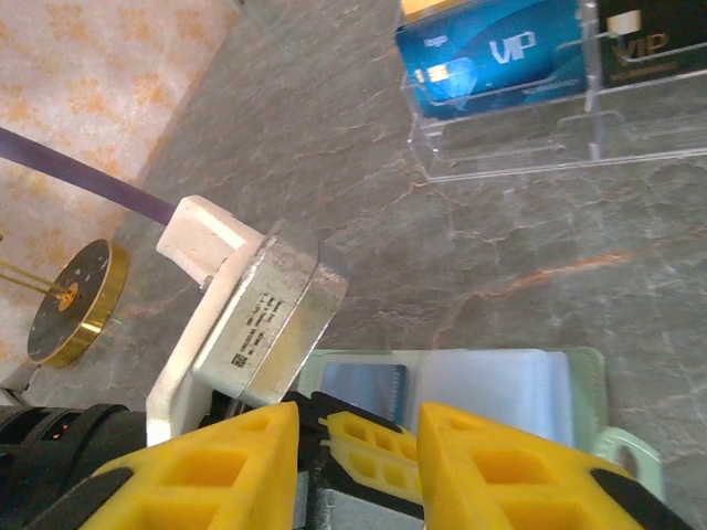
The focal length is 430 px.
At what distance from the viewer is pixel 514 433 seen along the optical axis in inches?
2.94

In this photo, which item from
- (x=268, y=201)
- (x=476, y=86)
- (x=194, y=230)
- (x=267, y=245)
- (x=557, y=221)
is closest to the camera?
(x=267, y=245)

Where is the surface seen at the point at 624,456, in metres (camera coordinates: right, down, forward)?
(0.086, 0.063, 0.138)

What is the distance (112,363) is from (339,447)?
354mm

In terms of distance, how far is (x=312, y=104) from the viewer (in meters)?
0.417

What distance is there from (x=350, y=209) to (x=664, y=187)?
187mm

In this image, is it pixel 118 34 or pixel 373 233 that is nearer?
pixel 373 233

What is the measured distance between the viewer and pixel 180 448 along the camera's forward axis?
7.0cm

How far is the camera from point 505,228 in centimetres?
23.4

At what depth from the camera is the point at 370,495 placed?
12.4cm

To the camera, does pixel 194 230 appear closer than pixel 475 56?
Yes

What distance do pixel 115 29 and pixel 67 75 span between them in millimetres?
105

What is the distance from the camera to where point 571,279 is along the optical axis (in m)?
0.201

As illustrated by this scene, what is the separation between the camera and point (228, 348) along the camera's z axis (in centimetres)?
10.4

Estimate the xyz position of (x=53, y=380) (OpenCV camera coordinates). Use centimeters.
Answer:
(-32.9, 12.9, 46.3)

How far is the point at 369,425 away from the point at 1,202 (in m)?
0.610

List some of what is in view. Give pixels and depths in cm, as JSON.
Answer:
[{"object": "bluish rectangle", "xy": [365, 387], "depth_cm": 23.2}]

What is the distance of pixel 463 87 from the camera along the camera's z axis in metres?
0.243
